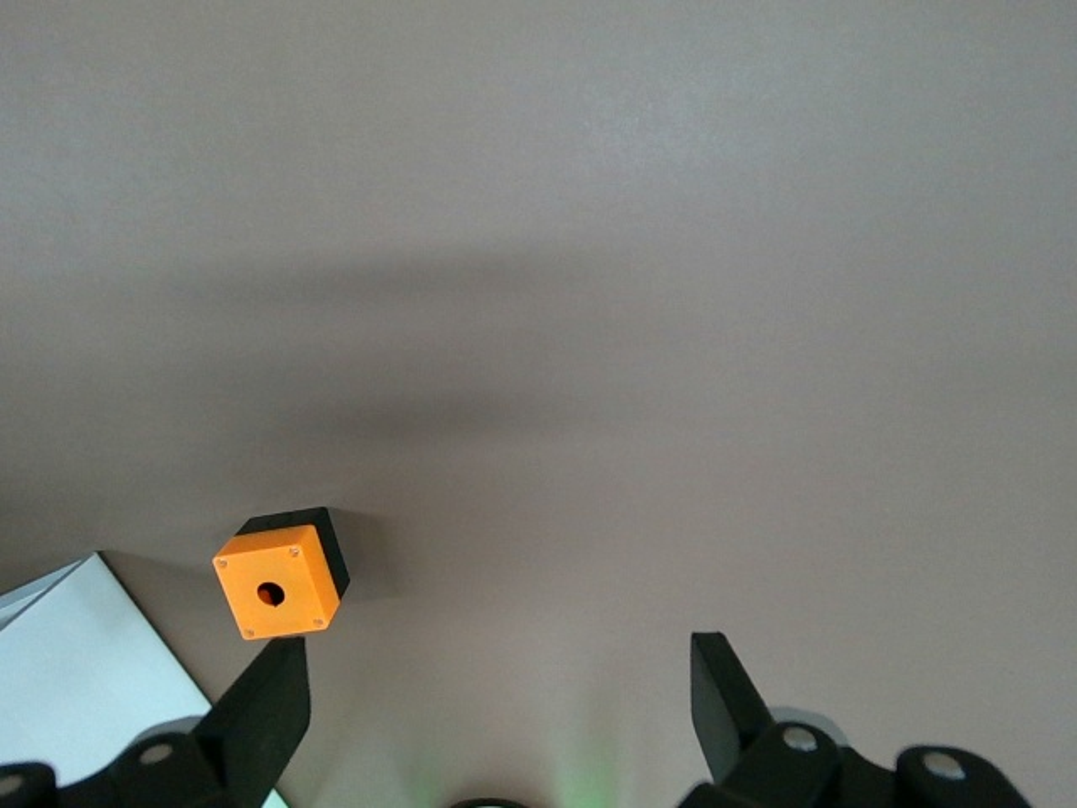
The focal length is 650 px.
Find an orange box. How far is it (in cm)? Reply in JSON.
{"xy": [281, 573], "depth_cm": 50.0}
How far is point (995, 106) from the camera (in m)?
0.441
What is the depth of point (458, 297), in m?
0.492
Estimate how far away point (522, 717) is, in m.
0.623
